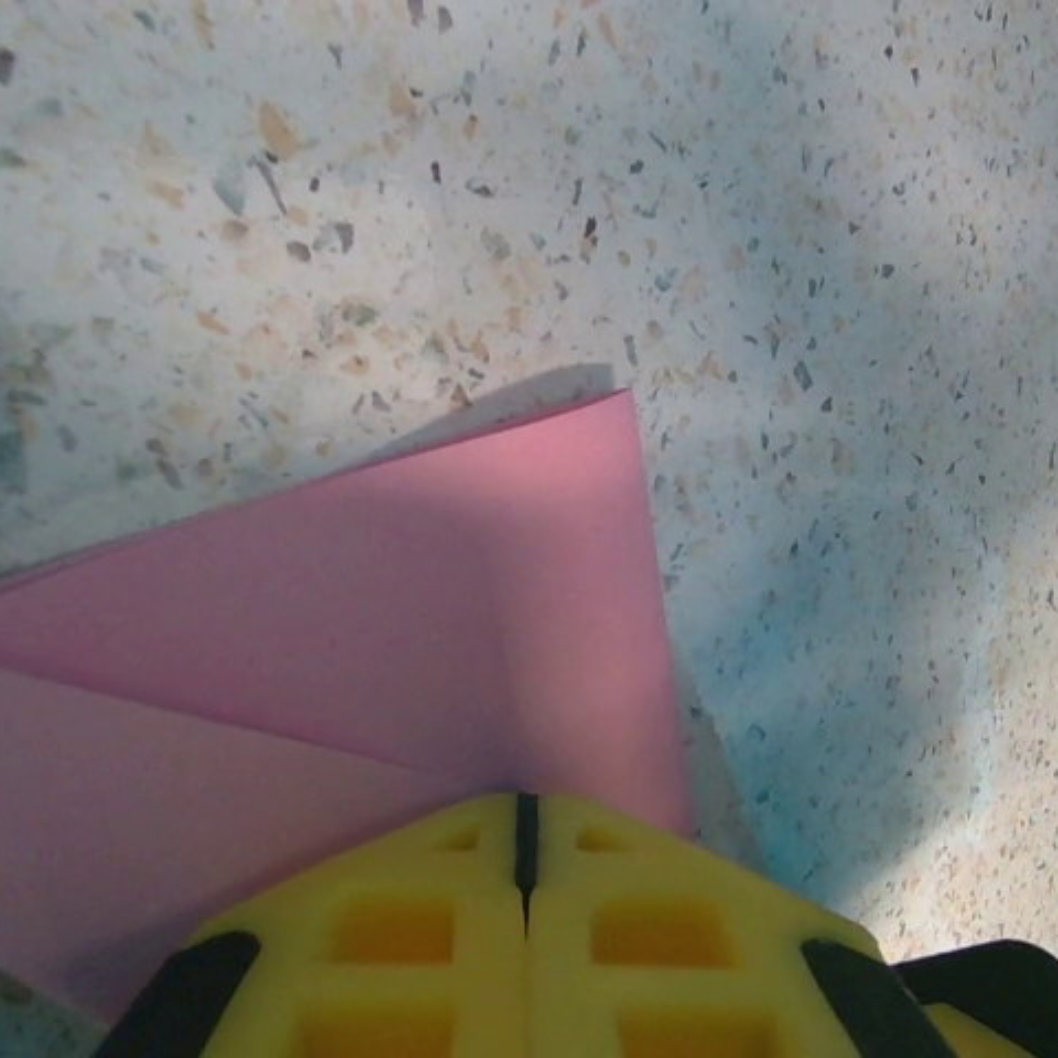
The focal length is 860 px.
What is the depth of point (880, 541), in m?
0.142
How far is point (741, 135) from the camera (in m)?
0.110
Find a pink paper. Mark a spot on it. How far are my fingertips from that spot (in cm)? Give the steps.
Where the fingertips would meet: pixel (527, 843), depth ≈ 9.3 cm
Pink paper: pixel (62, 827), depth ≈ 6.6 cm
Ahead = object depth - fingertip depth = 6.6 - 9.3 = -2.7 cm
Right of the fingertips ≈ -3.6 cm
Down from the fingertips ≈ -1.1 cm
Total distance = sqrt(ahead^2 + right^2 + down^2) = sqrt((-2.7)^2 + (-3.6)^2 + (-1.1)^2) = 4.6 cm
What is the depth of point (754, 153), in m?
0.112
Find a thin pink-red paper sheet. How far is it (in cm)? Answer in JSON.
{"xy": [71, 754], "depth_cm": 6.6}
